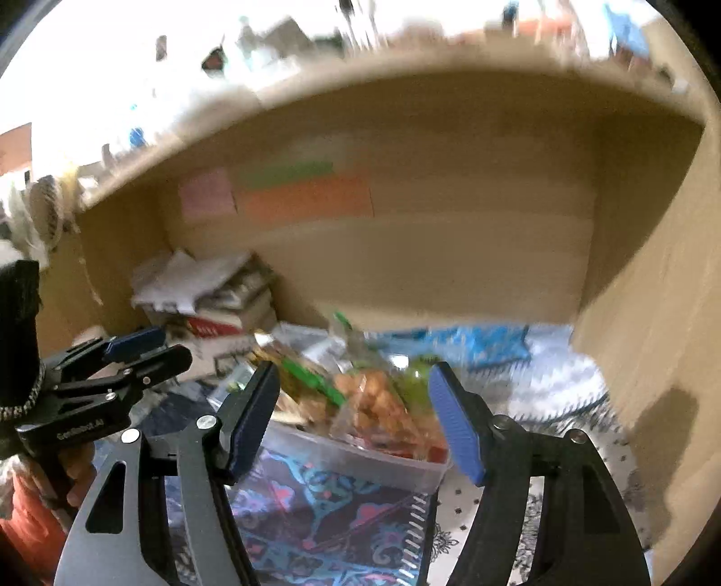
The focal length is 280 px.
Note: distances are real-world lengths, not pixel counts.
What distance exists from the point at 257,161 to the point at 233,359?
30.2 centimetres

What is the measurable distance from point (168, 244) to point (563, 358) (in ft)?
2.473

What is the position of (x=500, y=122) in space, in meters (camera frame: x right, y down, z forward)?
(0.173, -0.208, 0.247)

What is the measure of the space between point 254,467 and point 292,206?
35.5 cm

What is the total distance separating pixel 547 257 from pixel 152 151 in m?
0.458

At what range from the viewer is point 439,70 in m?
0.105

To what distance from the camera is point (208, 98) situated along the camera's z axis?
124 millimetres

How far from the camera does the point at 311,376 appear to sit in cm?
25.7

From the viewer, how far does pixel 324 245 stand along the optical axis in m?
0.409

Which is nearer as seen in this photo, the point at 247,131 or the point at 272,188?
the point at 247,131

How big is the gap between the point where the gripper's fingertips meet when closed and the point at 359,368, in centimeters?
10.5

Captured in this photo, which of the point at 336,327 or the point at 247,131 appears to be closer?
the point at 247,131

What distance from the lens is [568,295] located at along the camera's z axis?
0.316m

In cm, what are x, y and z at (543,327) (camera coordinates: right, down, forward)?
(28.6, 4.2, 34.8)

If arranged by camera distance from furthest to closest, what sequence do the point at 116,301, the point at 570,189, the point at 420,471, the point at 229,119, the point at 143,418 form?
1. the point at 116,301
2. the point at 143,418
3. the point at 570,189
4. the point at 420,471
5. the point at 229,119

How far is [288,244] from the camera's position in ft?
1.403

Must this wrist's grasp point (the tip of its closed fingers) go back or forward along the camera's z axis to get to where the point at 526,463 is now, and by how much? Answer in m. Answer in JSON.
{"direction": "back", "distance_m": 0.076}

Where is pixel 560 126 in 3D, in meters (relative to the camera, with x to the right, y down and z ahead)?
(0.248, -0.208, 0.216)

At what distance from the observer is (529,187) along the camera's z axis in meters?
0.274

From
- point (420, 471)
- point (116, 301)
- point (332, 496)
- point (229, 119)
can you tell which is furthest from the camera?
point (116, 301)

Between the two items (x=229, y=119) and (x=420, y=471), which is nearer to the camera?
(x=229, y=119)

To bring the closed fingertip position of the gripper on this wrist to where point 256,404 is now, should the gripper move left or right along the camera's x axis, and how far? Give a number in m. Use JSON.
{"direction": "left", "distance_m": 0.034}

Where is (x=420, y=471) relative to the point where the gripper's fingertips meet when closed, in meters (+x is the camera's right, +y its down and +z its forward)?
(0.052, 0.100, 0.057)

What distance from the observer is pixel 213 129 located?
15.2cm

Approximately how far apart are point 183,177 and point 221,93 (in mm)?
387

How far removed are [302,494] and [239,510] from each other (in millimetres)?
70

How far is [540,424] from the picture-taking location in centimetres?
24.4
